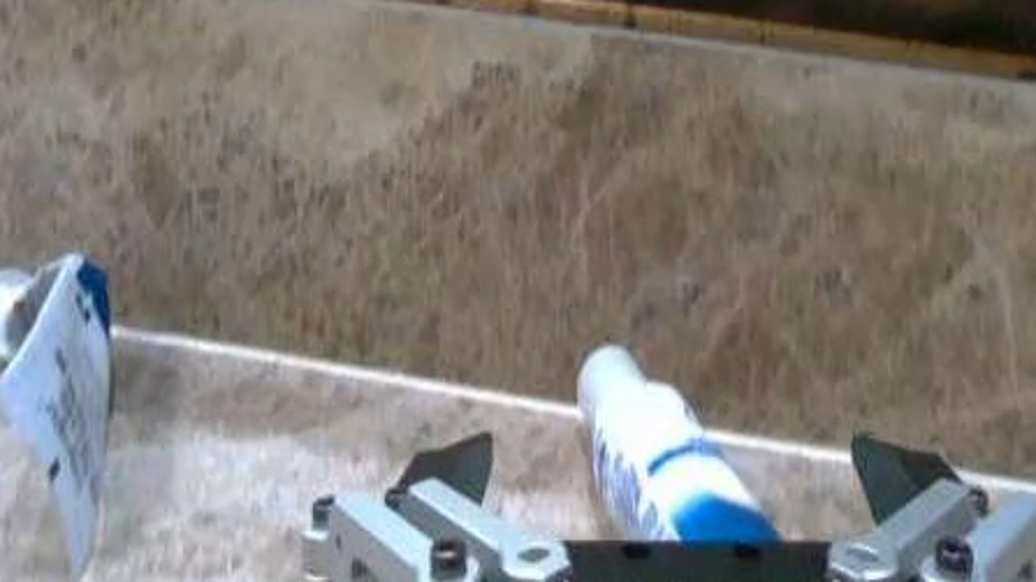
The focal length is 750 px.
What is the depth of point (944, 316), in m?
0.29
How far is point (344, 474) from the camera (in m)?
0.28
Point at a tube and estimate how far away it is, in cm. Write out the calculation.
Location: (647, 450)
Endpoints: (600, 504), (702, 431)
Apparent span = √((702 − 600)² + (504 − 431)²) = 125 px
Real span ≈ 4.1 cm
Depth = focal length × real span / apparent span = 750 × 4.1 / 125 = 24.6 cm
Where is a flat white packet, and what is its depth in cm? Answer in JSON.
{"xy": [54, 379], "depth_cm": 23.3}
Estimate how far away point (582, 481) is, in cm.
28.6
